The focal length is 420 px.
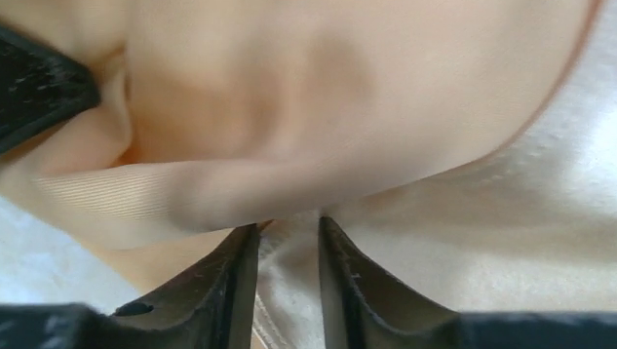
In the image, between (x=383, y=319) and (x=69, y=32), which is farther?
(x=69, y=32)

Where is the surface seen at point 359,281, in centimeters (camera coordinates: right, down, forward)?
(1.1, 2.3, 9.0)

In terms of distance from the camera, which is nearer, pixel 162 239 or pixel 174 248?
pixel 162 239

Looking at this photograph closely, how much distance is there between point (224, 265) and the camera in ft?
0.322

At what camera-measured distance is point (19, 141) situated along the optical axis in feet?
0.384

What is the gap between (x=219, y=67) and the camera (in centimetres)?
13.4

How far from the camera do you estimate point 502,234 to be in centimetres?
14.4

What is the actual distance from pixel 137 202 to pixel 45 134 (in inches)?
1.66

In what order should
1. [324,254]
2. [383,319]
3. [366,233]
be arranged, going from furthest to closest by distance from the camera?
[366,233], [324,254], [383,319]

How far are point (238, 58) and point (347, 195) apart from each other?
0.182 ft

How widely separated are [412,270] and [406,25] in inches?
3.25

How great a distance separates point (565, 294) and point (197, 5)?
0.514 feet

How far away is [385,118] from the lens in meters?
0.129

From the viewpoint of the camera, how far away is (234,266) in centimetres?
10.0

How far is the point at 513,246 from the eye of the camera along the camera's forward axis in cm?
14.4

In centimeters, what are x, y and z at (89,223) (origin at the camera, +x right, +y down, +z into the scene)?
(-6.7, 1.5, 12.6)

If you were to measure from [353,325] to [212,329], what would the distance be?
0.022 m

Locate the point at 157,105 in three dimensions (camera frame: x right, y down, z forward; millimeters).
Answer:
(-51, -23, 140)

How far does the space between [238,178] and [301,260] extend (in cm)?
4.4

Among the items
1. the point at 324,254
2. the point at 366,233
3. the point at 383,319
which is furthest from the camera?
the point at 366,233

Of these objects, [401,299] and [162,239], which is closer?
[401,299]

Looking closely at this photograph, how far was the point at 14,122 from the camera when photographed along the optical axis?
0.379ft

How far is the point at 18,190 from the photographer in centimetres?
13.3
